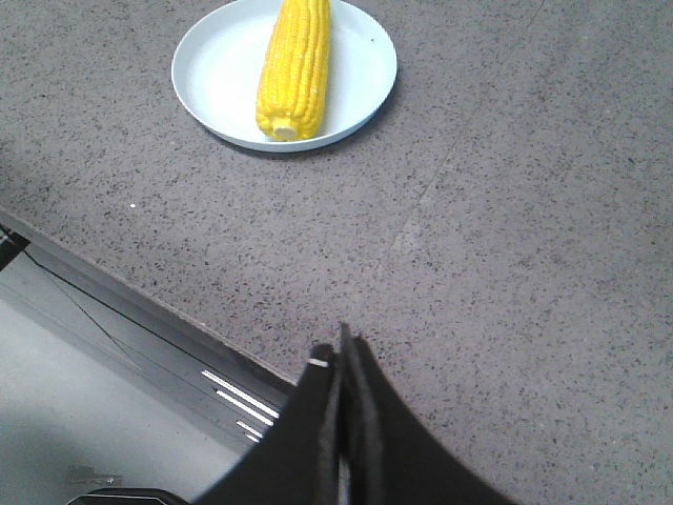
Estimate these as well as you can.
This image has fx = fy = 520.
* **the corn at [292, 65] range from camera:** 38.3 cm.
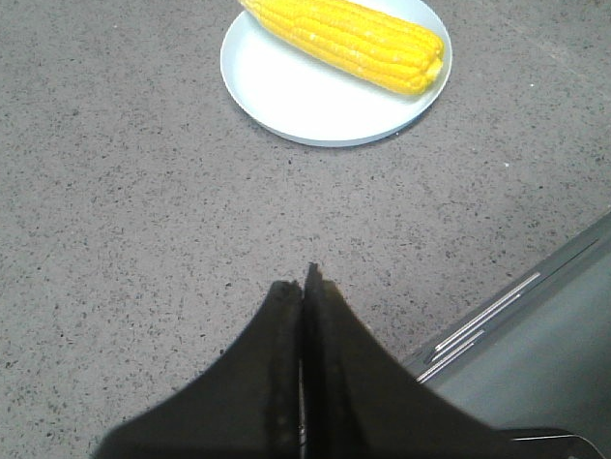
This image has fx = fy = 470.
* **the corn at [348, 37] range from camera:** 34.7 cm.
